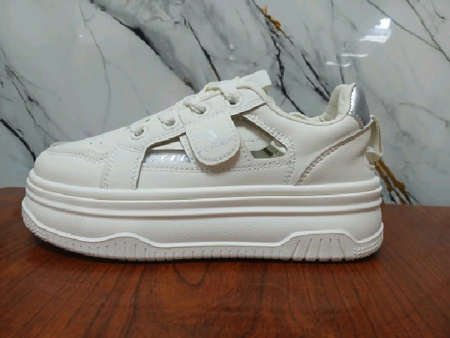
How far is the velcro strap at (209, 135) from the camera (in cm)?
22.3
